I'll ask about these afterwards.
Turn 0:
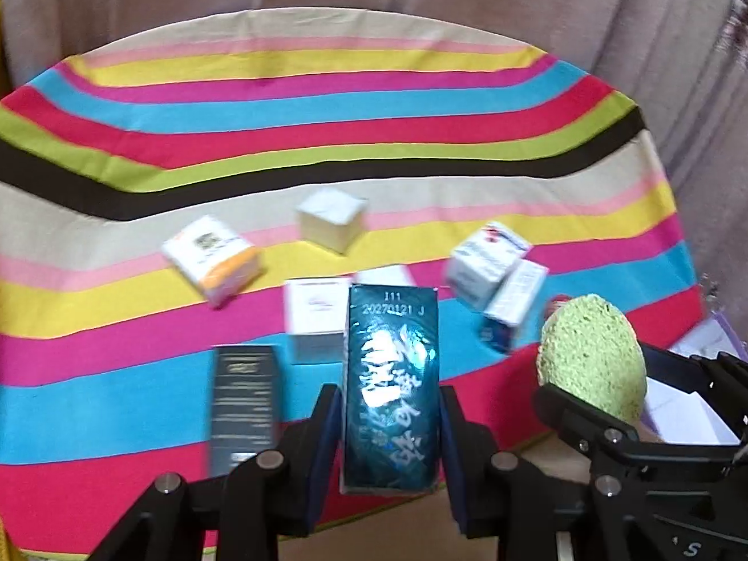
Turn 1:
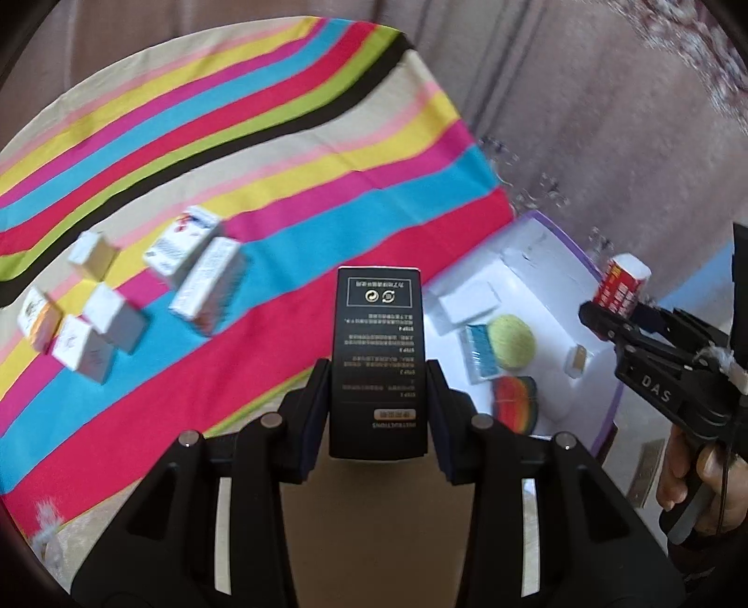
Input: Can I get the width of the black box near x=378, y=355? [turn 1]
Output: about 3.7 centimeters
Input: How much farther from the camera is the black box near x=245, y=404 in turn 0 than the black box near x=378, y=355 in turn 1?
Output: 5.5 centimeters
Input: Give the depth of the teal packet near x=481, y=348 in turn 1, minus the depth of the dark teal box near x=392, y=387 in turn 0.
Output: 22.3 centimeters
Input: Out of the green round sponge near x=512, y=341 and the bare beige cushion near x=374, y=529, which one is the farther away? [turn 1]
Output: the green round sponge
